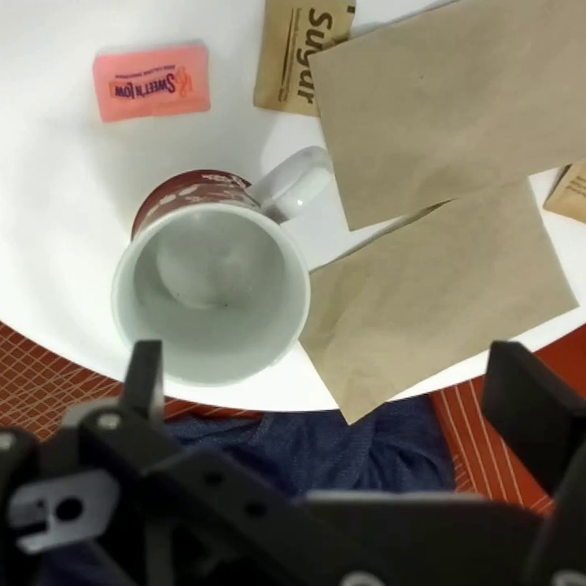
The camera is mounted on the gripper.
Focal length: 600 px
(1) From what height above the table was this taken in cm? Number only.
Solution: 35.3
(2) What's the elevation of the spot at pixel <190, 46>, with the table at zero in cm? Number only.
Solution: 0.0
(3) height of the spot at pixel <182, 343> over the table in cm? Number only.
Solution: 4.4
